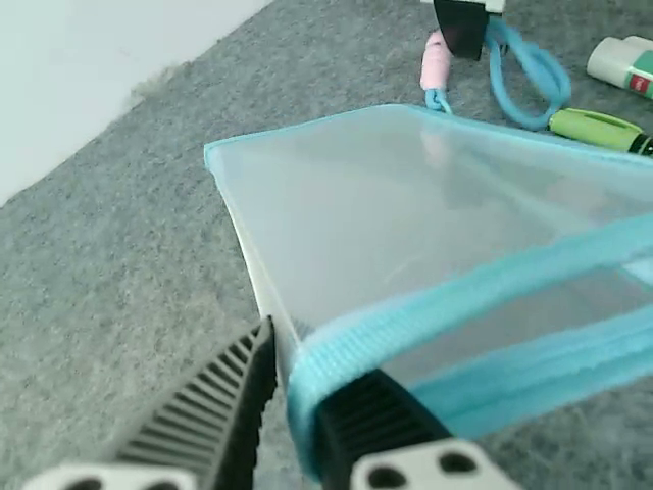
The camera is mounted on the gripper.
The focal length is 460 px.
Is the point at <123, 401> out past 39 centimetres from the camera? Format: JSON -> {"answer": false}
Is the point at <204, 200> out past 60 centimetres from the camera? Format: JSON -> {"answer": false}
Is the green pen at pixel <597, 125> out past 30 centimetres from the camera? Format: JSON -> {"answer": false}
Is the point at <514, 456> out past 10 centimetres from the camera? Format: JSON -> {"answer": true}
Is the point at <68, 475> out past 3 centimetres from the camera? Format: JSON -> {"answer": true}
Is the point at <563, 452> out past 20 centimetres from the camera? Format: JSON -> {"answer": false}
